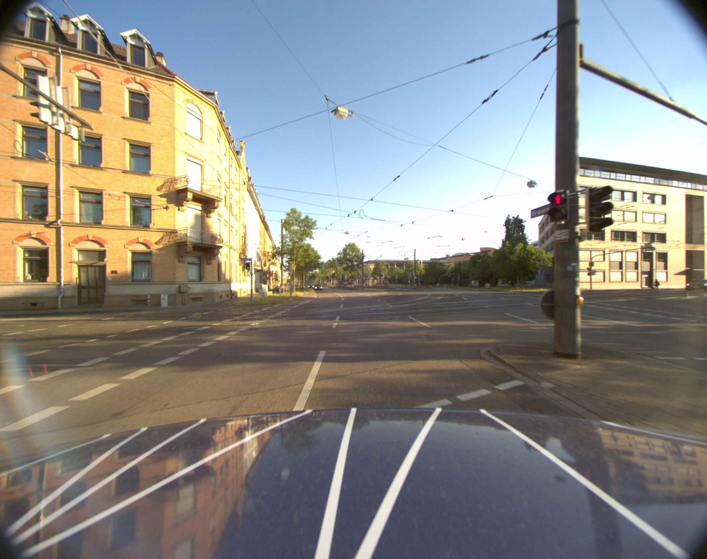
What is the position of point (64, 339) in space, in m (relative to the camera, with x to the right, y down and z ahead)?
(-9.23, 1.90, 8.00)

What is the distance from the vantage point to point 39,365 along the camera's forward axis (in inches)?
211

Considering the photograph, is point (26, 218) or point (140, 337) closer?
point (140, 337)

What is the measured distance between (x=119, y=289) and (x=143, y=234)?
3.72m

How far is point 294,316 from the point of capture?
12.5m

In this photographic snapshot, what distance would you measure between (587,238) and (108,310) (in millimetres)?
21590

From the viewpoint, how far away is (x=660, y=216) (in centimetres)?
4614

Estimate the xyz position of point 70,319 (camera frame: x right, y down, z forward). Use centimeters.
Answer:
(-1415, 198, 1256)

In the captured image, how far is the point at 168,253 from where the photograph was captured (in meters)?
16.7

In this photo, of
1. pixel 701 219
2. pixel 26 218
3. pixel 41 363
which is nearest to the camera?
pixel 41 363

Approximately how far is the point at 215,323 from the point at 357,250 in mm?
52921

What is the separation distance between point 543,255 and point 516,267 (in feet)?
35.7

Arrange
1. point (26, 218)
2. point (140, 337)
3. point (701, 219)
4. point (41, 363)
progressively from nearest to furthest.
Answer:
1. point (41, 363)
2. point (140, 337)
3. point (26, 218)
4. point (701, 219)

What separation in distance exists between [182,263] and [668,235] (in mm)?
76449

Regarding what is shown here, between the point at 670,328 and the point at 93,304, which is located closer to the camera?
the point at 670,328

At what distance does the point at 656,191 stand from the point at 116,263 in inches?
3061

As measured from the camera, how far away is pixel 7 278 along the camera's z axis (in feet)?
45.2

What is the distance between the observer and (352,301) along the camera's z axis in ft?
70.6

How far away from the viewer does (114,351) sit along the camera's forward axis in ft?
21.2

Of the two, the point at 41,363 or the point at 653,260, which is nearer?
the point at 41,363

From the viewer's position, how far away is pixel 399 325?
33.5 ft

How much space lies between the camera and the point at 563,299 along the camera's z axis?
4.71m

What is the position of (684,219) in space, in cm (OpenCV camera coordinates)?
(6674, -1196, 5044)
